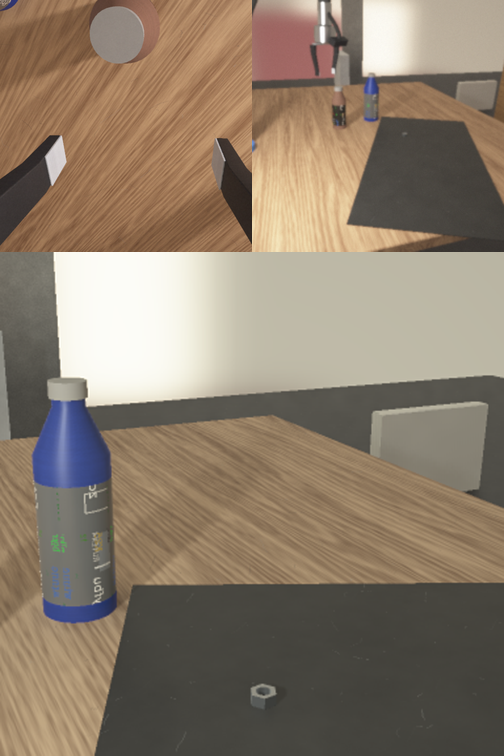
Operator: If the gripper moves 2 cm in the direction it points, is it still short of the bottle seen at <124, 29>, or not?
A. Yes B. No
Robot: A
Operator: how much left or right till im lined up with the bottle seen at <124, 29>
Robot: left by 1.0 cm
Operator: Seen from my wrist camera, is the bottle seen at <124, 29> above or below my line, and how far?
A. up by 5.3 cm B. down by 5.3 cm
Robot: A
